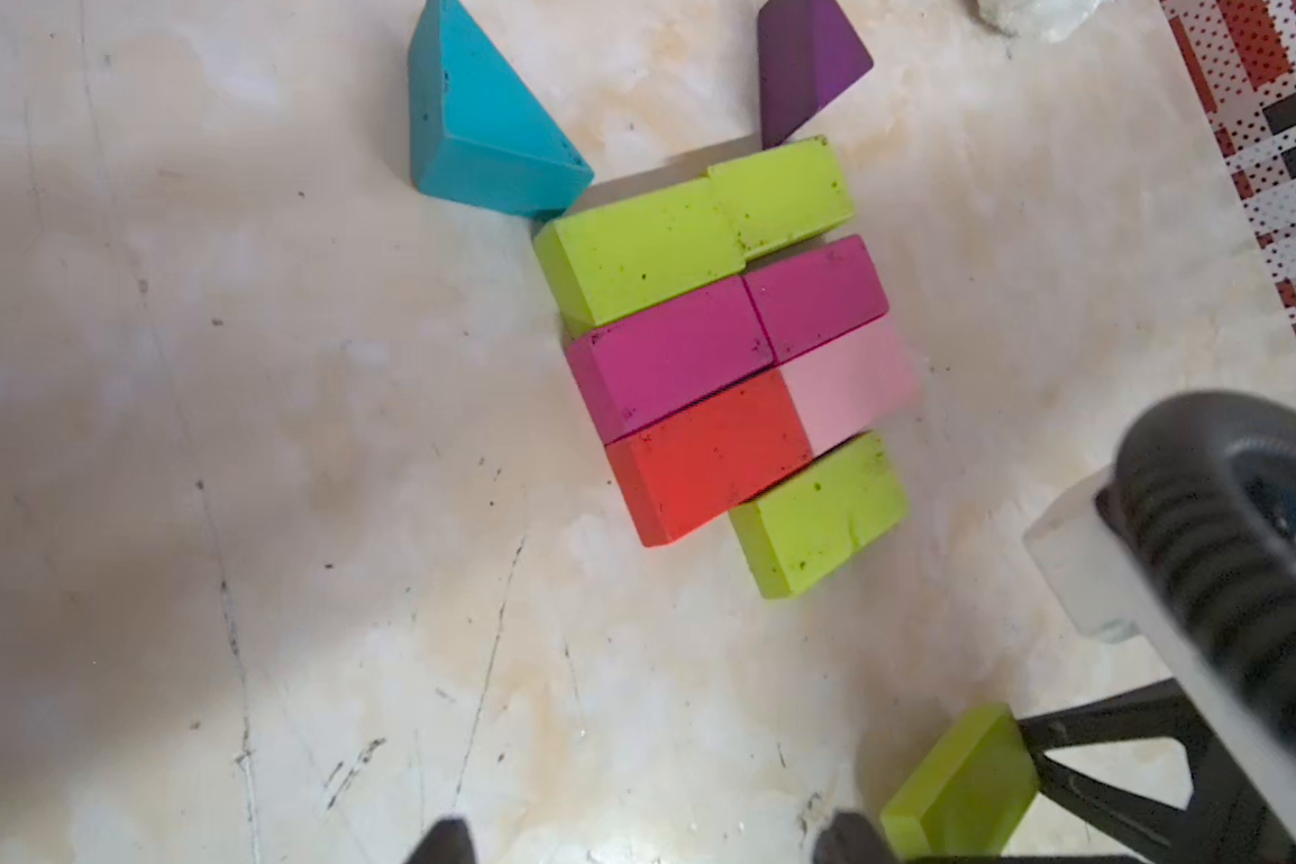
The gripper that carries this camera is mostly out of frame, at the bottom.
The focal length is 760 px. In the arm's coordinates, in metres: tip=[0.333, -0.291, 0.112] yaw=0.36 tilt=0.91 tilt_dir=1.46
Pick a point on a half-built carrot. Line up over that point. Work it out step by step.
Half-built carrot: pixel (703, 356)
Spot straight below the gripper: (436, 783)
Error right in the image ≈ 0.065 m
Error up in the image ≈ 0.107 m
Image right, in the arm's axes = (cos(yaw), sin(yaw)) = (cos(0.36), sin(0.36)) = (0.936, 0.352)
Image up, in the arm's axes = (-sin(yaw), cos(yaw)) = (-0.352, 0.936)
Move = error right * image right + error up * image up = 0.065 * (0.936, 0.352) + 0.107 * (-0.352, 0.936) = (0.023, 0.123) m
Goal = tip + move = (0.333, -0.291) + (0.023, 0.123) = (0.356, -0.168) m
Distance to move = sqrt(0.023^2 + 0.123^2) = 0.125 m
Lined up to begin with (within 0.02 m)? 0.125 >= 0.02, so no
